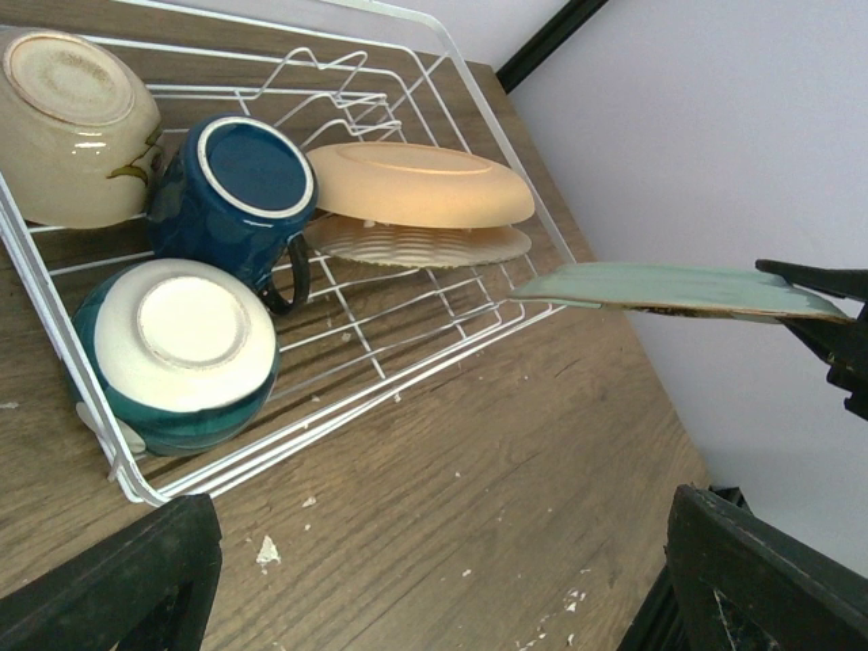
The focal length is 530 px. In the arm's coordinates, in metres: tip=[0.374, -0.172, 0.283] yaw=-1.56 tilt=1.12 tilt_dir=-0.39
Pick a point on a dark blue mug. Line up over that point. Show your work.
Dark blue mug: pixel (233, 204)
Spot straight below the gripper: (119, 607)
Gap right in the image ≈ -0.017 m (measured parallel to the ground, though from here the point appears right of the landing spot)
Gap up in the image ≈ 0.194 m
Image right, in the arm's axes = (cos(yaw), sin(yaw)) = (cos(-1.56), sin(-1.56)) = (0.011, -1.000)
Image up, in the arm's axes = (-sin(yaw), cos(yaw)) = (1.000, 0.011)
Move = gap right × image right + gap up × image up = -0.017 × (0.011, -1.000) + 0.194 × (1.000, 0.011) = (0.194, 0.019) m
New position = tip + move = (0.374, -0.172) + (0.194, 0.019) = (0.568, -0.153) m
Distance to move = √(0.194² + 0.019²) = 0.195 m
Lined up before moving (within 0.02 m)? 0.195 ≥ 0.02, so no
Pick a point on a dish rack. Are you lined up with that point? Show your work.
Dish rack: pixel (375, 331)
Spot straight below the gripper: (119, 607)
Gap right in the image ≈ 0.140 m
Gap up in the image ≈ 0.219 m
Image right, in the arm's axes = (cos(yaw), sin(yaw)) = (cos(-1.56), sin(-1.56)) = (0.011, -1.000)
Image up, in the arm's axes = (-sin(yaw), cos(yaw)) = (1.000, 0.011)
Move = gap right × image right + gap up × image up = 0.140 × (0.011, -1.000) + 0.219 × (1.000, 0.011) = (0.221, -0.138) m
New position = tip + move = (0.374, -0.172) + (0.221, -0.138) = (0.595, -0.310) m
Distance to move = √(0.221² + (-0.138)²) = 0.261 m
Lined up (within 0.02 m)? 0.261 ≥ 0.02, so no
